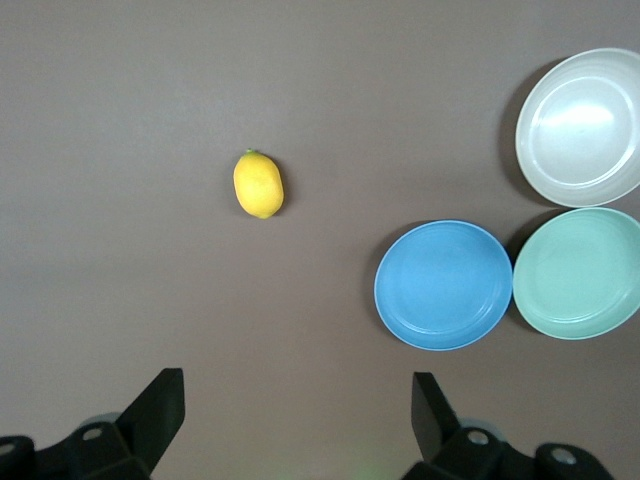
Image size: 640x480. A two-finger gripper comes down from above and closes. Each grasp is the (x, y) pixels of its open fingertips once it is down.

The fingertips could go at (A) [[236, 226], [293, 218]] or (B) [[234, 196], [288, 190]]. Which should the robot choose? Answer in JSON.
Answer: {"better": "B", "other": "slips"}

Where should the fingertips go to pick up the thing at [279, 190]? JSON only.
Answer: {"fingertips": [[230, 186], [289, 181]]}

